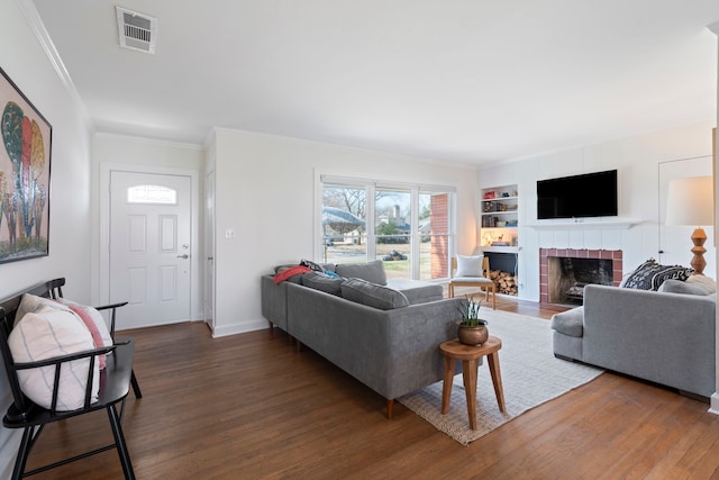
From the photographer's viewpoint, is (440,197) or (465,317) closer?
(465,317)

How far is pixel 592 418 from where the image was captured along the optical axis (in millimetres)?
2178

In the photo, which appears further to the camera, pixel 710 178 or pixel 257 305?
pixel 257 305

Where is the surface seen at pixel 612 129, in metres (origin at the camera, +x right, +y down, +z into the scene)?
(3.11, -1.35, 4.25)

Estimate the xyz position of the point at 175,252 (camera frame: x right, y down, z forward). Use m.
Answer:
(-2.41, 0.16, 4.55)

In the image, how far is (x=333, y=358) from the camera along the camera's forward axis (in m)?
2.67

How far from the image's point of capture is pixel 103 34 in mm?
2195

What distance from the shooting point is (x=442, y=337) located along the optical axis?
2307 millimetres

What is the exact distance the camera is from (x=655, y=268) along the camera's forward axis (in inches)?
121

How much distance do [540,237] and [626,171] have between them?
1.44 metres

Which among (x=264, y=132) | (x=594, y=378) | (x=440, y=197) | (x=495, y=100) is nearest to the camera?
(x=594, y=378)

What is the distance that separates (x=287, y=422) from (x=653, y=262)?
3.59m

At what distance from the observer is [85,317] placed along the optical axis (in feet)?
5.97

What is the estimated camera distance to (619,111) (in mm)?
3633

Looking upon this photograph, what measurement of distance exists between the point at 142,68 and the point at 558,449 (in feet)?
12.2

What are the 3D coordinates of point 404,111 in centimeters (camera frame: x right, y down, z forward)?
(47, -133, 359)

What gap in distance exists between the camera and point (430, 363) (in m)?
2.27

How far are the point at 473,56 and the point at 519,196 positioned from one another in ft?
12.7

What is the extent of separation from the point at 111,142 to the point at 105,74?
1.78 metres

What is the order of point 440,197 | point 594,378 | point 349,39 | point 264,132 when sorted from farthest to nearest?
point 440,197 → point 264,132 → point 594,378 → point 349,39

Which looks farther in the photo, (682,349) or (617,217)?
(617,217)

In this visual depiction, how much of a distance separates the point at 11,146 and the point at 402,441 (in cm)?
253

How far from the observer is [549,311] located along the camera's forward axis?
496cm
